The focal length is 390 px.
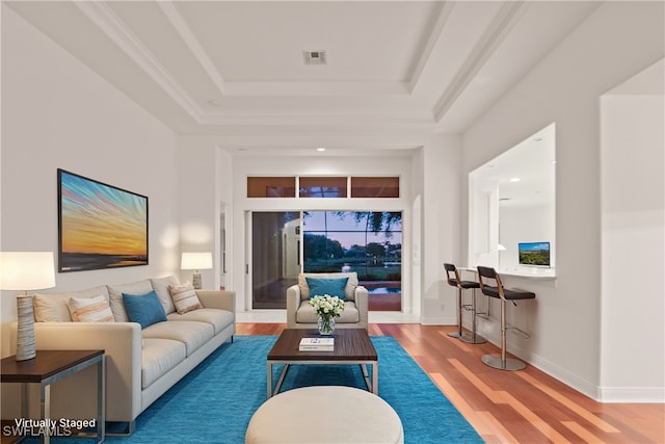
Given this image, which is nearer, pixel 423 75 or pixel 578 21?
pixel 578 21

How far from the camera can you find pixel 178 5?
11.1ft

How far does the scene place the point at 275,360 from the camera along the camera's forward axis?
3051 millimetres

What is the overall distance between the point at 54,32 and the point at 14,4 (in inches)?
14.6

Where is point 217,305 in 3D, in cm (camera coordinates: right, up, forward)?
(-146, -105, 498)

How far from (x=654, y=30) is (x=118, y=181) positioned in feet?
16.1

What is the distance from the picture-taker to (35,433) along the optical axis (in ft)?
8.34

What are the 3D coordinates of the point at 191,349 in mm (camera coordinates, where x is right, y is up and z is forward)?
(-1275, -1157, 3557)

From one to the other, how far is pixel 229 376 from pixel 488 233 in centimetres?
441

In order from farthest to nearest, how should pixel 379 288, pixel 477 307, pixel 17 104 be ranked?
1. pixel 379 288
2. pixel 477 307
3. pixel 17 104

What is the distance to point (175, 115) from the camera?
5355 millimetres

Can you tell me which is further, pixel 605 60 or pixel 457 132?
pixel 457 132

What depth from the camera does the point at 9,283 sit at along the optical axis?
2373 mm

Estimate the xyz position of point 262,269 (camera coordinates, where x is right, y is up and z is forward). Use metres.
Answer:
(-1.35, -0.92, 7.57)

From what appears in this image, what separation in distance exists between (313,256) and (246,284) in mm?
1373

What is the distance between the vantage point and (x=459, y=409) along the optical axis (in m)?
2.97

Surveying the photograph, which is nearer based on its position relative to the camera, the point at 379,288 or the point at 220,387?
the point at 220,387

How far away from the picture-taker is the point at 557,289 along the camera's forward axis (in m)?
3.64

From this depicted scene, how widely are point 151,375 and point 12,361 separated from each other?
81 cm

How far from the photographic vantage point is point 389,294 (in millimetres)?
7672

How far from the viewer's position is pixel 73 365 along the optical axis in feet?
7.61

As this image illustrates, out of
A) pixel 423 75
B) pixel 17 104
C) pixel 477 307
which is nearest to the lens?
pixel 17 104

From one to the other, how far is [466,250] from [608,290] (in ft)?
9.81
